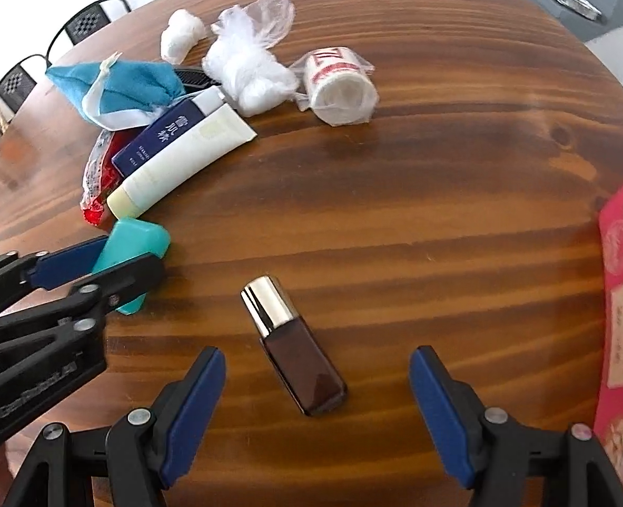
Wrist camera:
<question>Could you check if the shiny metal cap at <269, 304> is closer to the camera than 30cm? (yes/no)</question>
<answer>yes</answer>
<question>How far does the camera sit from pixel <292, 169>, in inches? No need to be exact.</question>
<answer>7in</answer>
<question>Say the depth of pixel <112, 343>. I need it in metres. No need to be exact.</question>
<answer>0.15m</answer>
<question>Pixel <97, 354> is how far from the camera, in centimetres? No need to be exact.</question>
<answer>9cm</answer>
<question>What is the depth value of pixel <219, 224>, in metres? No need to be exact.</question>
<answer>0.17m</answer>
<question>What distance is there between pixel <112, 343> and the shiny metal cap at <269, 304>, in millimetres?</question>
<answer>105mm</answer>
